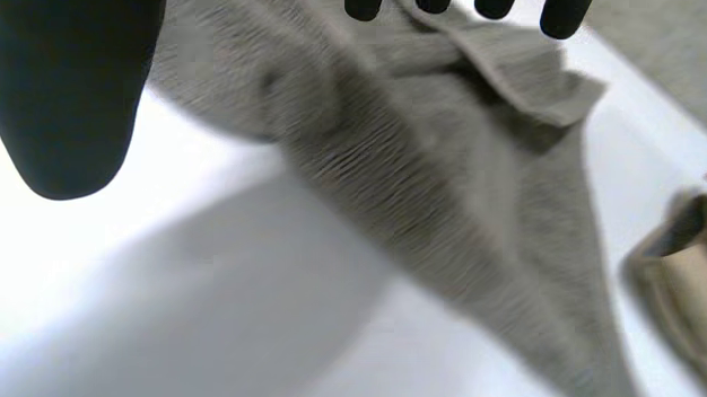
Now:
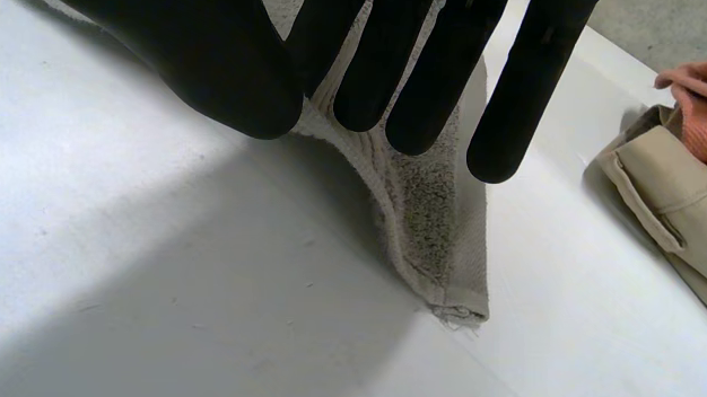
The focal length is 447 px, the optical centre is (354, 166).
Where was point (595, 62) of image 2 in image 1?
[650, 133]
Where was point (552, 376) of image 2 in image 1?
out of view
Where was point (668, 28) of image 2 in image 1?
out of view
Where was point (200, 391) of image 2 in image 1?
out of view
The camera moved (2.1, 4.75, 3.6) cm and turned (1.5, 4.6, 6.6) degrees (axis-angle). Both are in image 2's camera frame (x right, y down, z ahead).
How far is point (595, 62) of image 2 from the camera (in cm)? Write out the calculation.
In image 1: (650, 133)
Lens distortion: small
With the camera's turn undone = (650, 133) rotated by (-1.5, -4.6, -6.6) degrees = (596, 116)
Disparity in y = 116 − 62 = 54 px
Pixels from centre = 116 − 166 = -50 px
Depth = (focal length × move down − pixels from centre × move ahead) ÷ disparity = (447 × 4.75 − (-50) × 3.6) ÷ 54 = (2123.25 − (-180)) ÷ 54 = 2303.25 ÷ 54 = 42.7 cm
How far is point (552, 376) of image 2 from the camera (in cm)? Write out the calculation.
In image 1: out of view, so can't triangulate
Depth by eye ≈ 15.0 cm
